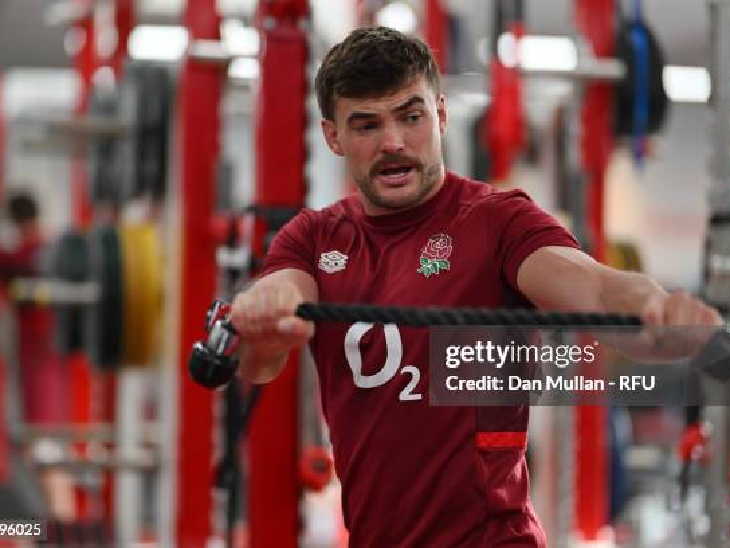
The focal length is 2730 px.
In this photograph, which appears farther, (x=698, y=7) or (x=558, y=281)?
(x=698, y=7)

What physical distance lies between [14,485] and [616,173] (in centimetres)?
738

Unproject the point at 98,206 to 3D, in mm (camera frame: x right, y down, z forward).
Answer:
(-1252, -318, 12824)

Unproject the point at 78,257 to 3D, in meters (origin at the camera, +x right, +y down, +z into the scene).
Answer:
(-1.26, -0.07, 11.99)

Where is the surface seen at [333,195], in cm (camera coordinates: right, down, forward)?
(-16, -39, 1367)

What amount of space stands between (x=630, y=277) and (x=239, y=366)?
0.70 meters

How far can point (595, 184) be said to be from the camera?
9221 mm

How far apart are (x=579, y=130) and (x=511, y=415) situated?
539cm

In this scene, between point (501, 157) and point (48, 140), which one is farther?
point (48, 140)

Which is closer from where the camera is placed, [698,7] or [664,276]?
[698,7]

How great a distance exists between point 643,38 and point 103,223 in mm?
3917

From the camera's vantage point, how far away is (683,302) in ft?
10.9

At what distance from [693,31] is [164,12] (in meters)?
5.17

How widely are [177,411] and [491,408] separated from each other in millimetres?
4704

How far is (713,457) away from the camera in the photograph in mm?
5956

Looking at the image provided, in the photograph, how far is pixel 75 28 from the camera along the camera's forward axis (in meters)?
14.6

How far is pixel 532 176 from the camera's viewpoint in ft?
34.9

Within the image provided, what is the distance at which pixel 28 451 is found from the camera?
13932 mm

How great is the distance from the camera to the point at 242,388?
24.4 feet

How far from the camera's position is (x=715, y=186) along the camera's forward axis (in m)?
5.93

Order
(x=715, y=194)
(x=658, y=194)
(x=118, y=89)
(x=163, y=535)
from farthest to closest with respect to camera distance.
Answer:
(x=658, y=194)
(x=118, y=89)
(x=163, y=535)
(x=715, y=194)

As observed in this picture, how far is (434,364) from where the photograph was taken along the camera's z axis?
371cm

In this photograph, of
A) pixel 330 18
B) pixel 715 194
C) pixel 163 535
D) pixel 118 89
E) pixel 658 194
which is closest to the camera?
pixel 715 194
